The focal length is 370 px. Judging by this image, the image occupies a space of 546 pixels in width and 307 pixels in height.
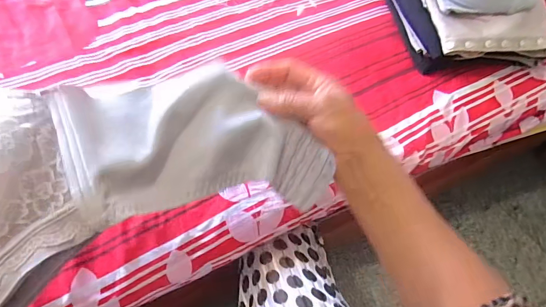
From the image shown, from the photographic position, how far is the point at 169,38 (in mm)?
637

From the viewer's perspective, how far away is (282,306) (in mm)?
466

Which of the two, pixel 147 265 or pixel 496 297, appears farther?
pixel 147 265

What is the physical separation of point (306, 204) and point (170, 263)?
0.205 m

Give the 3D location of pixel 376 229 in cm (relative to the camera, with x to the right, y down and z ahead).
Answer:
(9.9, 7.4, 35.9)

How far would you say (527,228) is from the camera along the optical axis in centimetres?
108.2

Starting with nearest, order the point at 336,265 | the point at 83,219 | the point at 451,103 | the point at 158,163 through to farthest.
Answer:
the point at 83,219
the point at 158,163
the point at 451,103
the point at 336,265

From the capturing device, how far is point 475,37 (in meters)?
0.623

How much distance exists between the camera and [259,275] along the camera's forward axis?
20.12 inches

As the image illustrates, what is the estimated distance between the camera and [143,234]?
455 millimetres

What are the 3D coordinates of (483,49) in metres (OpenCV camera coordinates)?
(0.330, -0.163, 0.622)

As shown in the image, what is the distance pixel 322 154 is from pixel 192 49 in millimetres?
381

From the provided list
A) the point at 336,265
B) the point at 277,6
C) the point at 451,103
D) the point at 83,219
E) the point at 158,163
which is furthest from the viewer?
the point at 336,265

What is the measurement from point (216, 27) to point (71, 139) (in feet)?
1.499

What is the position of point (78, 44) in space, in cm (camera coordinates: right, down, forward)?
(-33.2, -18.5, 60.4)

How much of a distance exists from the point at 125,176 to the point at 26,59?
439 millimetres

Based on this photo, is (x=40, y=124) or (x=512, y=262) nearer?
(x=40, y=124)

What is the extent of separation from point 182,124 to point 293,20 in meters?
0.469

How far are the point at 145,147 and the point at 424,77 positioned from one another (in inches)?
20.64

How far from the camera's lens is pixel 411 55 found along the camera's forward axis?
67.9 centimetres

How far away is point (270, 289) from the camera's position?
486 mm

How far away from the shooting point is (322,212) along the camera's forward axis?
0.549 meters
